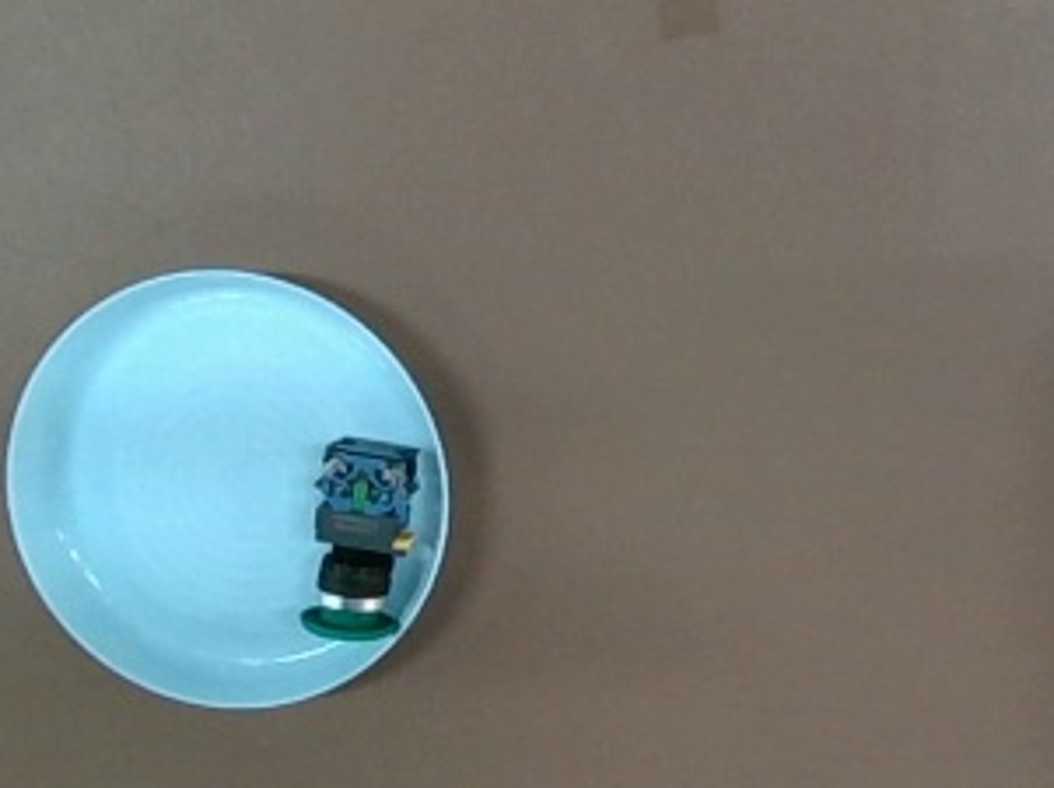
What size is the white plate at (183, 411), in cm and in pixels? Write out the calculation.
Actual size ~ 18.3 cm
Edges: (8, 488), (446, 488)
Size in pixels = 446 - 8 = 438 px
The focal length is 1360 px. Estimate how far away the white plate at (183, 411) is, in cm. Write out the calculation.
Depth = focal length * actual size / size in pixels = 1360 * 18.3 / 438 = 56.8 cm
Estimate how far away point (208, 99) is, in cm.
55.3
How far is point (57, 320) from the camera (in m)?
0.568
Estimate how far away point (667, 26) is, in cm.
54.2
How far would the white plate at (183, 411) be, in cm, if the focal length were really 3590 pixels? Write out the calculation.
Depth = focal length * actual size / size in pixels = 3590 * 18.3 / 438 = 150.0 cm
